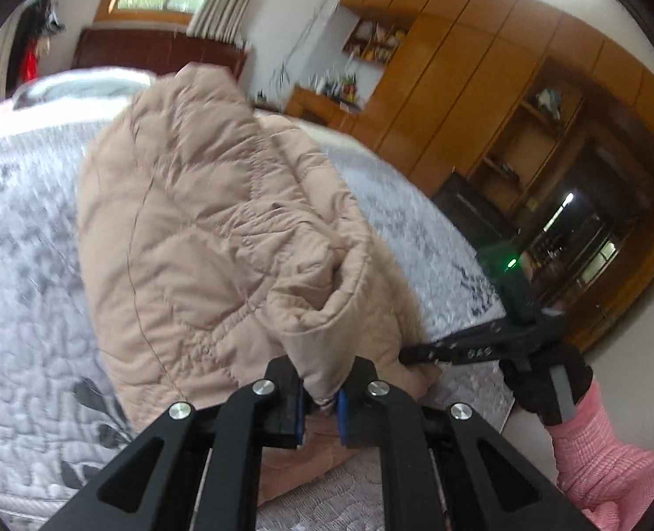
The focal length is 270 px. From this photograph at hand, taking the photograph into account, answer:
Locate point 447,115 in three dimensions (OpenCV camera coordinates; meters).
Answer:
(0.823, -1.022, 1.493)

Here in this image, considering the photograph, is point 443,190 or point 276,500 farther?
point 443,190

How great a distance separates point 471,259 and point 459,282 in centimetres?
18.1

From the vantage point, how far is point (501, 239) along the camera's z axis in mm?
1027

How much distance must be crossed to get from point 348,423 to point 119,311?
143 millimetres

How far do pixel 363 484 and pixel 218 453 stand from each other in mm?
179

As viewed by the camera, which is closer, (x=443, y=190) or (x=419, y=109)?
(x=443, y=190)

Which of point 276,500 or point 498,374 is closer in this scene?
point 276,500

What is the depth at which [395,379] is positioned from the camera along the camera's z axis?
0.23m

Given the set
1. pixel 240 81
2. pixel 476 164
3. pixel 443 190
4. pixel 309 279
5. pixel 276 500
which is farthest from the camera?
pixel 240 81

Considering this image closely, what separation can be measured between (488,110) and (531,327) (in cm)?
173.6

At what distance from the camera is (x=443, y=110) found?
1.51m

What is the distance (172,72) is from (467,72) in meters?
2.46

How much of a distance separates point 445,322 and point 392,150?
1.79 meters

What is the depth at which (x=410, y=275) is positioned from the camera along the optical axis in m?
0.41

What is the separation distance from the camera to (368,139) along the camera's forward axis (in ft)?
6.59

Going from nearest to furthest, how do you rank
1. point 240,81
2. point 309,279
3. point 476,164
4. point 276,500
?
point 309,279
point 276,500
point 476,164
point 240,81

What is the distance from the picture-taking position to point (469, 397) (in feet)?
0.93

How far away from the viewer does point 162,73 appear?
164.5cm

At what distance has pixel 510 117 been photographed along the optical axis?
1.19 metres

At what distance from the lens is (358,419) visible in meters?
0.07

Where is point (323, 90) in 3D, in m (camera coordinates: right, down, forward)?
(-0.025, -1.935, 2.517)

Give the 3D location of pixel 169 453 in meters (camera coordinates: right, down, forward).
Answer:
(-0.038, 0.045, 0.045)
